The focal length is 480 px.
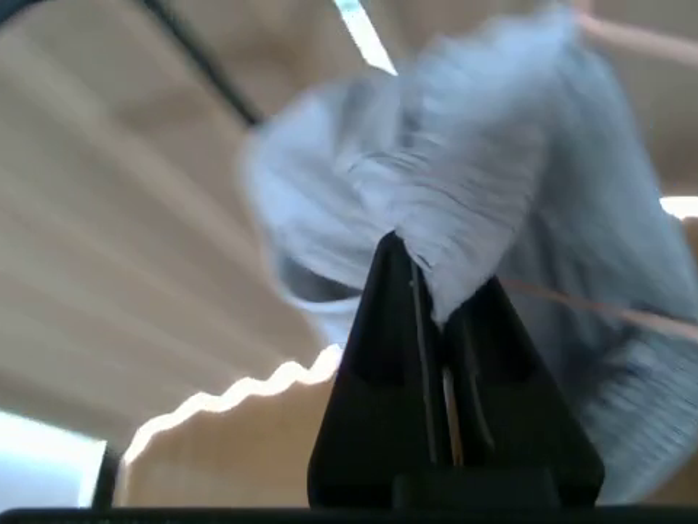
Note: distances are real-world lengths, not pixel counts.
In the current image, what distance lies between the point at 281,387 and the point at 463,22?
118.0 cm

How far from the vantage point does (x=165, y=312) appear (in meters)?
1.189

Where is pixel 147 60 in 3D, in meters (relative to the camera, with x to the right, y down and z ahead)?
(-0.299, -0.301, 0.735)

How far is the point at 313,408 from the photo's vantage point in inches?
55.95

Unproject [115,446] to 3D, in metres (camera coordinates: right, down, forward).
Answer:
(-0.809, 0.641, 1.722)

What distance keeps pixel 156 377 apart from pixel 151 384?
0.181 feet

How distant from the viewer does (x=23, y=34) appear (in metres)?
0.669

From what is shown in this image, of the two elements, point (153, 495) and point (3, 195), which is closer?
point (3, 195)

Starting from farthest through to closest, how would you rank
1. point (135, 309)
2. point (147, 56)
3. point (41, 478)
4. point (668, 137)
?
1. point (41, 478)
2. point (135, 309)
3. point (668, 137)
4. point (147, 56)

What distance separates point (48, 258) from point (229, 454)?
0.809 m

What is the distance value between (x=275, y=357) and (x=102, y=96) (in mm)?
870

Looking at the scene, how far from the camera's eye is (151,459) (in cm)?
164.4

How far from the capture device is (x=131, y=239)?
98.9 cm

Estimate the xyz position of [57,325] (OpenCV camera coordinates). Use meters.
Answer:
(-0.687, 0.150, 1.182)

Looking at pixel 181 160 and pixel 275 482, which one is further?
pixel 275 482

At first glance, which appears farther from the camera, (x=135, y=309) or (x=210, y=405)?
(x=210, y=405)

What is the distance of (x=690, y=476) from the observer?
876 mm

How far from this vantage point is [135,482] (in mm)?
1630

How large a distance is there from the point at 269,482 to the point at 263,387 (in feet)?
0.963

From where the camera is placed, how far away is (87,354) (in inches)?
51.13

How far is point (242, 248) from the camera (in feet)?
3.442

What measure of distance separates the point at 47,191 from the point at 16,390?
0.837m

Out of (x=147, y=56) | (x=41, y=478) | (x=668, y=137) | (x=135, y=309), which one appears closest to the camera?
(x=147, y=56)
